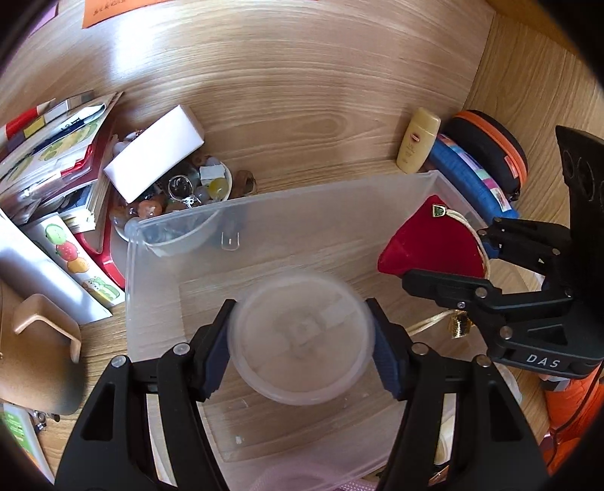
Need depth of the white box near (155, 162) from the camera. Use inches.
4.9

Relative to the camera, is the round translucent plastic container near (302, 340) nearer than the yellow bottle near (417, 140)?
Yes

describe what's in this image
A black gripper holds a round translucent container over a clear plastic bin on a wooden surface, while another black gripper marked DAS holds a red pouch on the right and assorted items sit around the bin.

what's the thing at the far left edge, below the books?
a brown mug-like object with a handle

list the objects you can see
Two black grippers, a clear plastic bin, a round translucent container, a red drawstring pouch, a yellow bottle, a white box, a bowl of small items, books, pens, a brown mug-like object and a blue and a black case.

